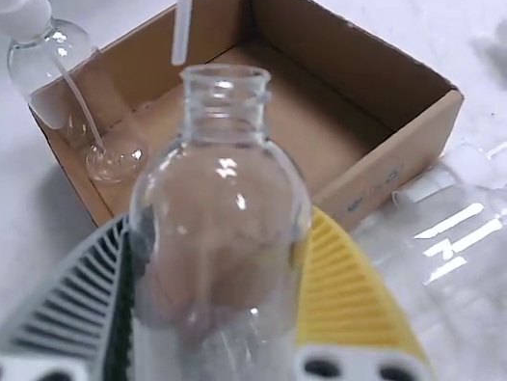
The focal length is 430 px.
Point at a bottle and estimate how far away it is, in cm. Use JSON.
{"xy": [51, 53], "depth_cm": 18.2}
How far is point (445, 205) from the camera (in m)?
0.204
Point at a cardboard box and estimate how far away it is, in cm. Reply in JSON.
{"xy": [362, 116], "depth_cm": 25.7}
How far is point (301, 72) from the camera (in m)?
0.290
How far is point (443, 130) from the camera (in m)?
0.200
